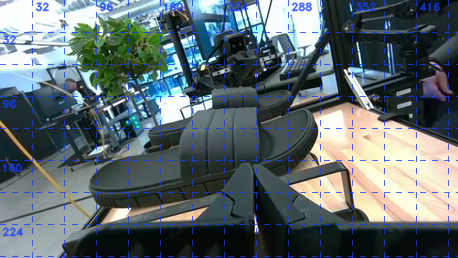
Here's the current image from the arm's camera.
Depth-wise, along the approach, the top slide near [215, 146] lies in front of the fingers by 9.6 cm.
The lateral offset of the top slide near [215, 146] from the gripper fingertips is 2.4 cm to the left.
